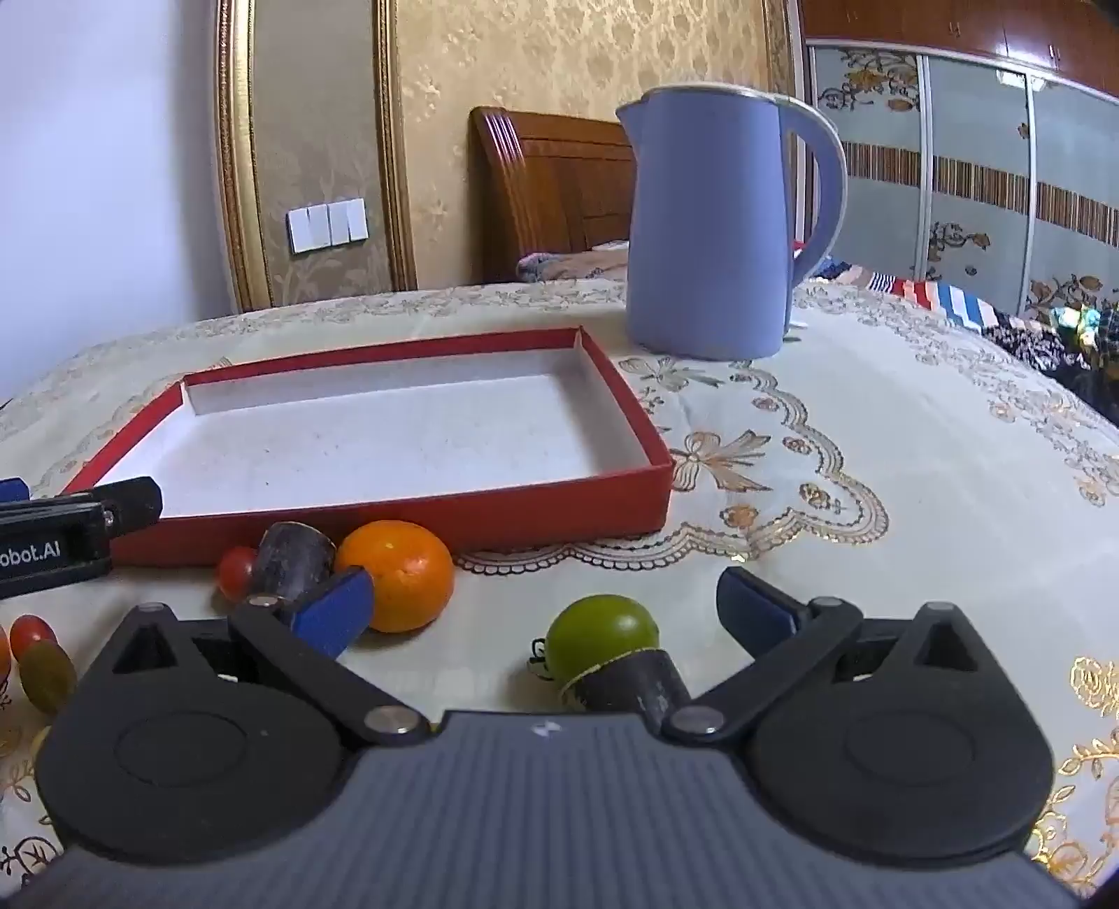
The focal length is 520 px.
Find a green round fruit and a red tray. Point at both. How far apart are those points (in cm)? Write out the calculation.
Green round fruit: at (596, 629), depth ≈ 14.0 cm
Red tray: at (510, 440), depth ≈ 29.6 cm
Offset across the image ≈ 6.4 cm
Depth offset = 29.6 - 14.0 = 15.6 cm
Distance = sqrt(offset across the image^2 + depth offset^2) = sqrt(6.4^2 + 15.6^2) = 16.9 cm
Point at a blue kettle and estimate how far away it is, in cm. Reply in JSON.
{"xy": [717, 273], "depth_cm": 38.5}
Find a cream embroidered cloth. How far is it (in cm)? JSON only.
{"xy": [892, 465], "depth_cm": 25.8}
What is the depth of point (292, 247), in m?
0.907
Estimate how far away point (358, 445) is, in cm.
29.7
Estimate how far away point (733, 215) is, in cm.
36.5
